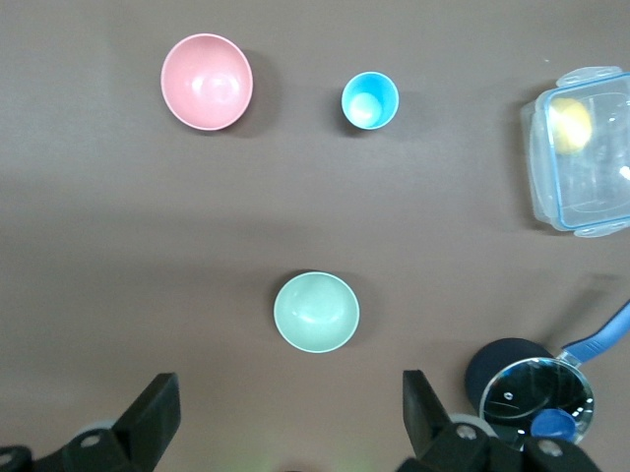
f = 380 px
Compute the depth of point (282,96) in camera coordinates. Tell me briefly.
605mm.
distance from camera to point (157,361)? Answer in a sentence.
It's roughly 688mm from the lens.
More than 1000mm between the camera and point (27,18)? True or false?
False.
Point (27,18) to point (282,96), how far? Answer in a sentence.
My estimate is 426mm.
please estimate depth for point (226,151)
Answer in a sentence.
I'd say 623mm.
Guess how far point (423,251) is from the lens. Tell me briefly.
634mm.
